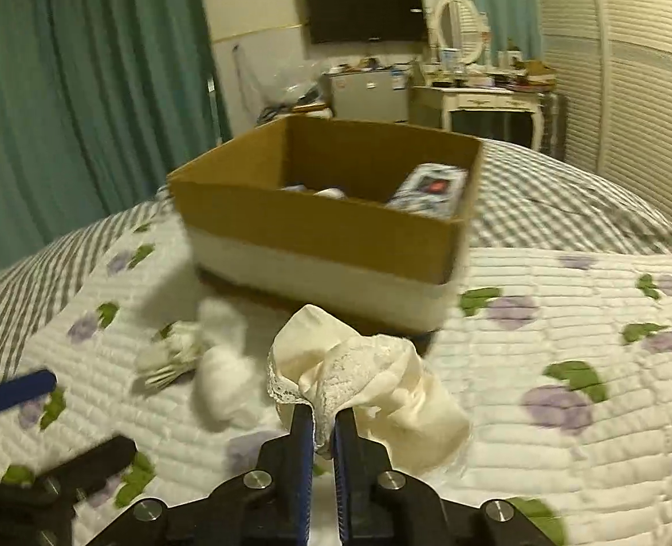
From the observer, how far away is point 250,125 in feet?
6.24

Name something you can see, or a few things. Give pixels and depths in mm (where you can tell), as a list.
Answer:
- dressing table [488, 101]: 1720 mm
- cream lace-edged cloth [380, 387]
- printed packet [431, 189]: 253 mm
- wardrobe [655, 78]
- socks [168, 358]: 224 mm

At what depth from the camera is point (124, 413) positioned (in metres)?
0.21

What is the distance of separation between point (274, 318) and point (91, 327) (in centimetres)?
19.6

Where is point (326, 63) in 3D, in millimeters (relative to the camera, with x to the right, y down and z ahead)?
(-42, -1203, 1770)

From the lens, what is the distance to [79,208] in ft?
5.07

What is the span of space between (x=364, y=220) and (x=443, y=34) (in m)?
2.30

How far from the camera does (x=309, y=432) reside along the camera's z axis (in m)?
0.09

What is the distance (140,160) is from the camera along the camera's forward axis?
1838mm

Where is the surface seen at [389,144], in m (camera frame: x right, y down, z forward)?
(0.054, -0.132, 0.342)

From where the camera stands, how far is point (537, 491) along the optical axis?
0.13m

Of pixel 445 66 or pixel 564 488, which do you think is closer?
pixel 564 488

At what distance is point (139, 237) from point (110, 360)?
0.675 feet

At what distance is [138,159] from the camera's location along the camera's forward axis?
1.84m

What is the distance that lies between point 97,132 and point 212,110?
708 mm

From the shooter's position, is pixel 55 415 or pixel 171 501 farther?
pixel 55 415

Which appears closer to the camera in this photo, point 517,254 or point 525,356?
point 525,356

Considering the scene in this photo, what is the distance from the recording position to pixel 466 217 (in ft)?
0.61
